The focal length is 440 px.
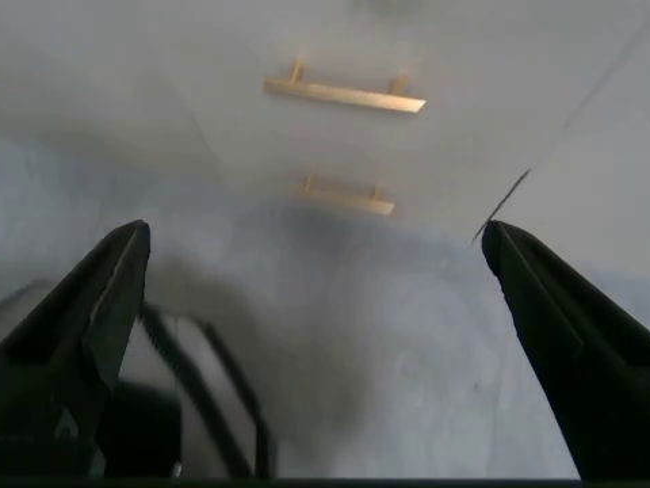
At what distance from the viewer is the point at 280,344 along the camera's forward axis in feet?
2.332

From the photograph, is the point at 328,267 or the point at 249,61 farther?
the point at 328,267

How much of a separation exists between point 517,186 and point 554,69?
0.195 metres

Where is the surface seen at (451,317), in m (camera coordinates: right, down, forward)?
(0.192, 0.114, 0.700)

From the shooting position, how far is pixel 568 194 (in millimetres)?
530

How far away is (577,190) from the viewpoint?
0.516m

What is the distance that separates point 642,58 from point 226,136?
0.421m

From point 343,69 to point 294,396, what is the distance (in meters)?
0.497

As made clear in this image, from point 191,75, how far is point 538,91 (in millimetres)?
330

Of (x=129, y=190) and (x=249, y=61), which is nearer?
(x=249, y=61)

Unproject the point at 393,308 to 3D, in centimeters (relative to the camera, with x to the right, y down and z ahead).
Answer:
(10.5, 10.1, 71.0)

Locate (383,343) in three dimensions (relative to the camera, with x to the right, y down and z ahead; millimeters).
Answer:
(89, 155, 699)

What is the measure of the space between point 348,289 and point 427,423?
8.97 inches

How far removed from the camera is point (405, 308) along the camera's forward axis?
2.323ft

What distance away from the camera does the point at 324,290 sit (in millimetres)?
723

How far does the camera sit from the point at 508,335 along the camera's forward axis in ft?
2.270

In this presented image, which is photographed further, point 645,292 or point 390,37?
point 645,292

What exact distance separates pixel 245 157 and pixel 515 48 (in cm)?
36.8

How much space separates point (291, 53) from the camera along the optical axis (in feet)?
1.298

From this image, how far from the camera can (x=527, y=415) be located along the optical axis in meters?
0.656

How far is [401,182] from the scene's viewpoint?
22.99 inches
